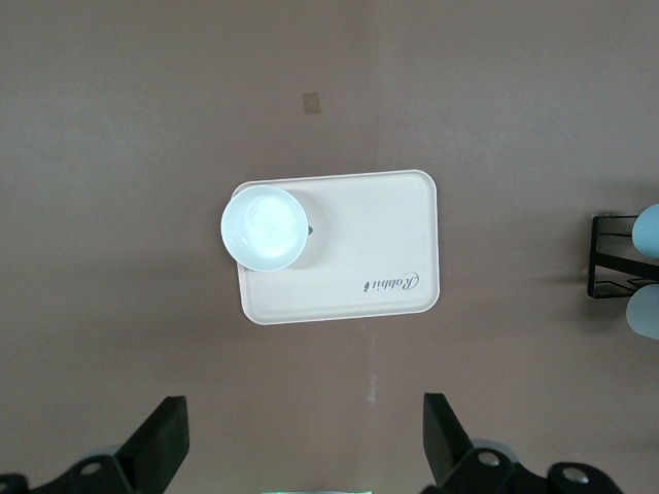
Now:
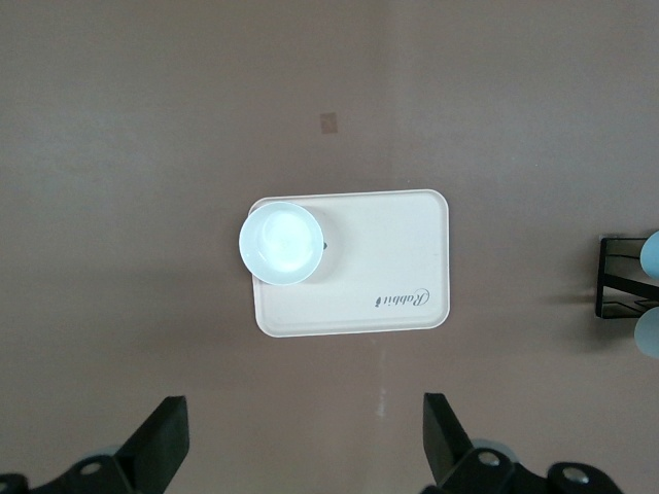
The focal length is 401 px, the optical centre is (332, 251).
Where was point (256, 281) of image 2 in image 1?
[241, 268]
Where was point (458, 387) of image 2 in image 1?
[450, 371]
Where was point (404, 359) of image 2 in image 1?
[394, 344]
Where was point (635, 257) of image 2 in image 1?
[627, 235]
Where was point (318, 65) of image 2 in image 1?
[299, 42]
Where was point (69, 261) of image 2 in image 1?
[48, 253]
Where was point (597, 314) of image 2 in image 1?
[589, 294]
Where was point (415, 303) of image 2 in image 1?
[404, 286]
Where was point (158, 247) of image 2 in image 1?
[139, 236]
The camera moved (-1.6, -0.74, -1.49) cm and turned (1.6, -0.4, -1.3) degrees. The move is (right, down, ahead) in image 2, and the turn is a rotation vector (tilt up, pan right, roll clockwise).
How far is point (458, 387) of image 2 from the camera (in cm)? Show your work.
Same point in image 1: (450, 371)
Lens distortion: small
With the camera's turn undone = (450, 371) rotated by (-1.6, 0.4, 1.3) degrees = (451, 386)
Shift in x = 451 - 458 = -7 px, too small to triangulate
Depth ≈ 65.7 cm
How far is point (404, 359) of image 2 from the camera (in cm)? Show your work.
Same point in image 1: (394, 344)
Lens distortion: small
With the camera's turn undone = (394, 344) rotated by (-1.6, 0.4, 1.3) degrees = (395, 357)
Shift in x = 395 - 404 = -9 px, too small to triangulate
Depth ≈ 64.9 cm
